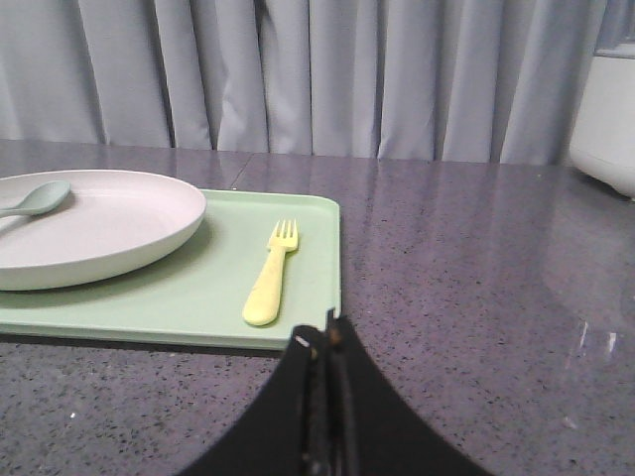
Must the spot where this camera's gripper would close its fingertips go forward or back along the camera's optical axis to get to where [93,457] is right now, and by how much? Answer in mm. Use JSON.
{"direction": "forward", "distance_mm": 94}

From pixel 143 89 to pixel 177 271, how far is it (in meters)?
0.46

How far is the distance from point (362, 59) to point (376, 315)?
0.49m

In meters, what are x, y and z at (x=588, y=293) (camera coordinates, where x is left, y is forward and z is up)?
(-0.206, 0.369, -0.050)

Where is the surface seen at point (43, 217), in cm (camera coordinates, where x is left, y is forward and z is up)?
(24.9, 45.2, 0.8)

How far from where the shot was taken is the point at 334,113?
744 millimetres

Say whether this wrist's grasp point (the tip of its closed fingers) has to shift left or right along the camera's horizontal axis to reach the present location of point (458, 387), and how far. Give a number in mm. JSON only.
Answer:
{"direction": "right", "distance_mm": 74}

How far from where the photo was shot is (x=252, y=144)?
77.0 cm

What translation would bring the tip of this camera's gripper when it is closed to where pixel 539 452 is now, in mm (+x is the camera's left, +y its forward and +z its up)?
(-99, 107, -71)

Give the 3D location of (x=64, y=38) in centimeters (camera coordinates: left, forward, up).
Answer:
(36.2, 71.6, 27.3)

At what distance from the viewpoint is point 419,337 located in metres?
0.30

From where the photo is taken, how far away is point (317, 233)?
0.45 meters

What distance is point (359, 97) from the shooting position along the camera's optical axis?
0.73 metres

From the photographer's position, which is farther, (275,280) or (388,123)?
(388,123)

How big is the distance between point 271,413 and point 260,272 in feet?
0.98

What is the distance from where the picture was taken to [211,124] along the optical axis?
0.78 metres

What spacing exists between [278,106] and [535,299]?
0.51m

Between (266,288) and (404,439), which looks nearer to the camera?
(404,439)

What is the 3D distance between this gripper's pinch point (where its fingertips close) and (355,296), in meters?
0.24

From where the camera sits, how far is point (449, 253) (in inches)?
16.87

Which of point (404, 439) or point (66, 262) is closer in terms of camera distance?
point (404, 439)

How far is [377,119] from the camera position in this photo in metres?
0.75

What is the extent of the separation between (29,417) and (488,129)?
0.68m

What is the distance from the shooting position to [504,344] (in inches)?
11.88

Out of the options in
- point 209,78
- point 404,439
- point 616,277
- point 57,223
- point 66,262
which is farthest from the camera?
point 209,78

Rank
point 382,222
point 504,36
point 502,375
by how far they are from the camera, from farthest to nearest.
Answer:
1. point 504,36
2. point 382,222
3. point 502,375

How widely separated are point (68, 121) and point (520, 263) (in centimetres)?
68.5
